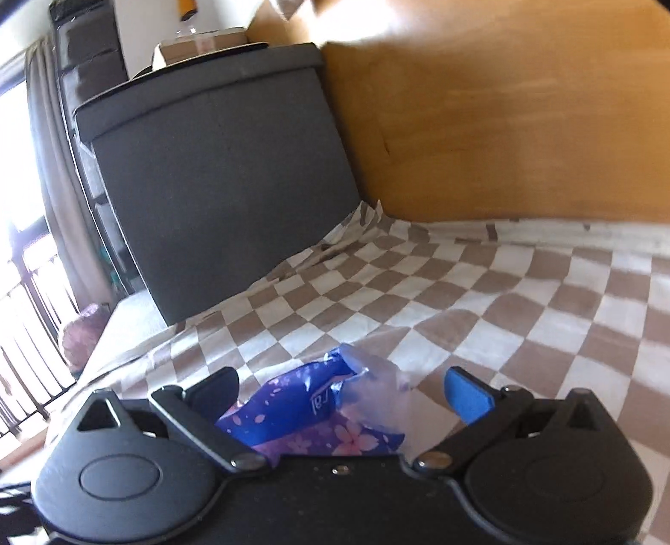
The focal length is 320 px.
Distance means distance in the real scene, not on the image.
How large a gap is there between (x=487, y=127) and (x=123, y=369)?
507 mm

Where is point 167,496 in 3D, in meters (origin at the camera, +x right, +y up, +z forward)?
(-0.030, -0.038, 0.039)

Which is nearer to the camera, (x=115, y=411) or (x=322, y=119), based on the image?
(x=115, y=411)

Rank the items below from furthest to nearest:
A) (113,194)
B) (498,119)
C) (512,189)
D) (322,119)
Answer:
(322,119) → (113,194) → (512,189) → (498,119)

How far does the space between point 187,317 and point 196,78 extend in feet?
1.063

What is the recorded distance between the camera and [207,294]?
0.400 metres

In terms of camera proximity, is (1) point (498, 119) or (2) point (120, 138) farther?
(2) point (120, 138)

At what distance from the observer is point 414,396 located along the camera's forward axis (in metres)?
0.178

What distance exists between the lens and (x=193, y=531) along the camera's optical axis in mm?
33

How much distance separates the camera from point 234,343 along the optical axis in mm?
329

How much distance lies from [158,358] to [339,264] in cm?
26.3

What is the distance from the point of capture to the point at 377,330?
0.858 feet

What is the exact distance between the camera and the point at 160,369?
1.018 ft

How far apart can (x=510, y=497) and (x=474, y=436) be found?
0.88 inches

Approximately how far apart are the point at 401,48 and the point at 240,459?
0.419 metres

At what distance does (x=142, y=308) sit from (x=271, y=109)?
0.604 metres

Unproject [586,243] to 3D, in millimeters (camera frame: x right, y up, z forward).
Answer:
(232, 31, 226)

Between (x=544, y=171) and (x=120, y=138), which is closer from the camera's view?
(x=544, y=171)

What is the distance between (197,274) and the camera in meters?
0.391

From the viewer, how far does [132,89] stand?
0.979ft

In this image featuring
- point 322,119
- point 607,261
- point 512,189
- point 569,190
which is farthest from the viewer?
point 322,119

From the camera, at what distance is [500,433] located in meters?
0.061

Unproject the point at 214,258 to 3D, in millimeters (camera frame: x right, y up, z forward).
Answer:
(-159, 20, 400)
